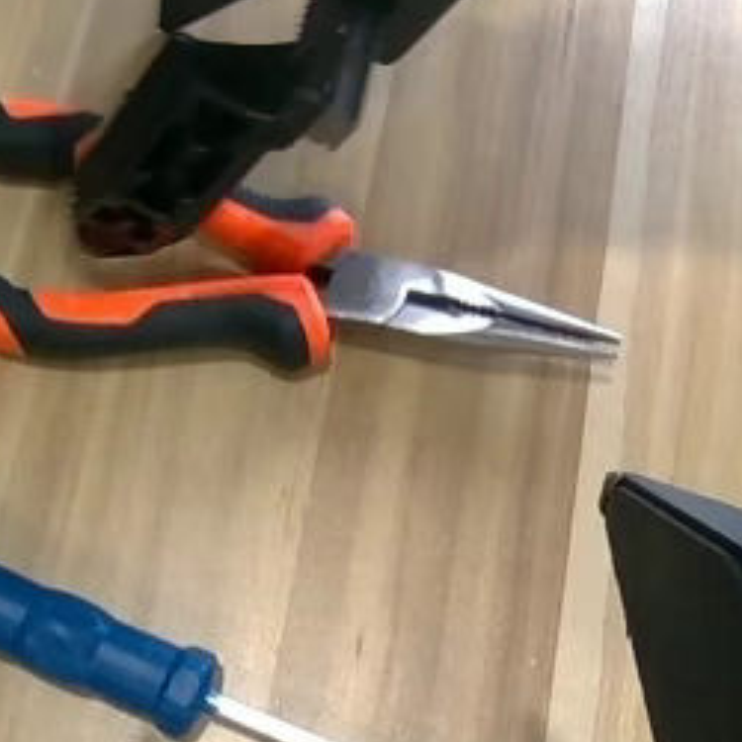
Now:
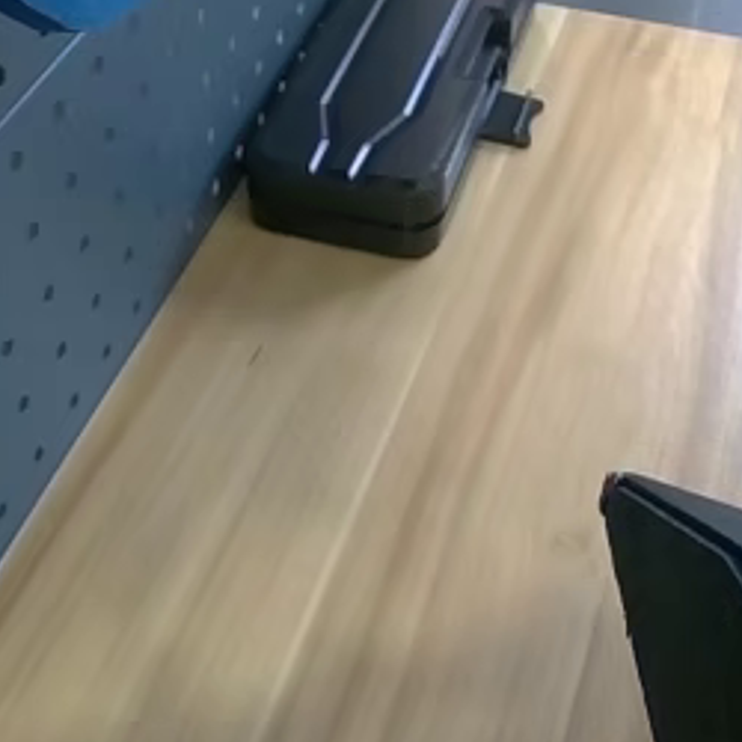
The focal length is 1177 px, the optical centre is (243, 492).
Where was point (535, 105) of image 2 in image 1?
out of view
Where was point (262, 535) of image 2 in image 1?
out of view
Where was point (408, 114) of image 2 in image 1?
out of view
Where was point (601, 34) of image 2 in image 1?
out of view
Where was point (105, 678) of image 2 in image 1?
out of view
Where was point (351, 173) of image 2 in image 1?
out of view
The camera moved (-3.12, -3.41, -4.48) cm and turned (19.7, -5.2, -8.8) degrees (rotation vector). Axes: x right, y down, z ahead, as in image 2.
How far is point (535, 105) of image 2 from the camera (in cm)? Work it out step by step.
Match in image 1: out of view, so can't triangulate
Estimated depth: about 51.8 cm
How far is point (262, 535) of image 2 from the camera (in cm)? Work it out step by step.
Match in image 1: out of view, so can't triangulate
Estimated depth: about 38.4 cm
